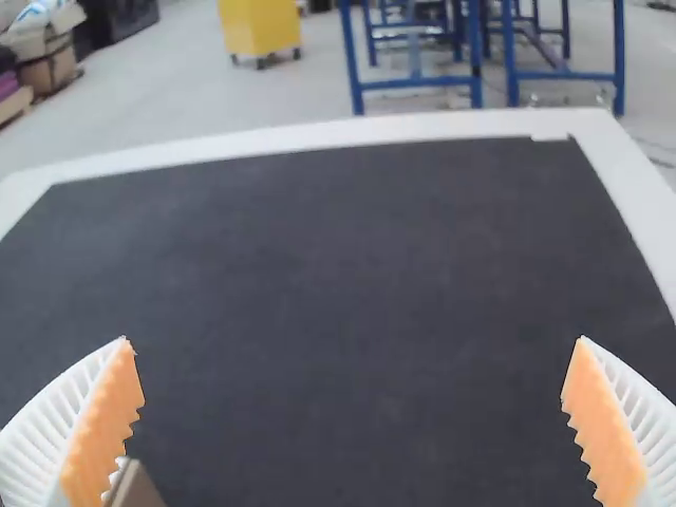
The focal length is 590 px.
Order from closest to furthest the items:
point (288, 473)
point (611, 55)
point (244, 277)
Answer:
1. point (288, 473)
2. point (244, 277)
3. point (611, 55)

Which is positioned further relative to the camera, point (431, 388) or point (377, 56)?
point (377, 56)

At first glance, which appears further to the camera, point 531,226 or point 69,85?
point 69,85

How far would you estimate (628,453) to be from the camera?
96 mm

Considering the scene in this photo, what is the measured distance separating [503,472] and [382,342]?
0.623ft

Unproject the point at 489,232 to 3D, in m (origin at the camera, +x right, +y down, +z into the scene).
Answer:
(0.174, -0.040, 0.689)

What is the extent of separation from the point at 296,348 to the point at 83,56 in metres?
7.53

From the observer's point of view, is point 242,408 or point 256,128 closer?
point 242,408

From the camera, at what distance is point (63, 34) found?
5.54m

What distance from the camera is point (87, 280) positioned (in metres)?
0.72

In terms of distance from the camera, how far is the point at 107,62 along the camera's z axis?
6197 millimetres

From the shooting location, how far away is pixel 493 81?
3.73 meters

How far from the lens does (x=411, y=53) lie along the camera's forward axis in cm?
353.4

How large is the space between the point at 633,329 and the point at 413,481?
0.27 meters

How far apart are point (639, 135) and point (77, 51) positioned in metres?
6.67

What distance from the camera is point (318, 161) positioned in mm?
938

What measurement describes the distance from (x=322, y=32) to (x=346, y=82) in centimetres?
206.3

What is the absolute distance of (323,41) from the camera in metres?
5.38

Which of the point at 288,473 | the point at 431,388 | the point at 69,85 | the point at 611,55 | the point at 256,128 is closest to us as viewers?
the point at 288,473

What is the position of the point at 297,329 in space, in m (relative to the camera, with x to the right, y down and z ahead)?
(-0.049, 0.063, 0.583)

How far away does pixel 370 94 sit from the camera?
3.82 meters

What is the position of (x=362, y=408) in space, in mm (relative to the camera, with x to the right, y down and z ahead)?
(14, 120, 482)

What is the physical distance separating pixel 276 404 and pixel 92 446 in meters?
0.40
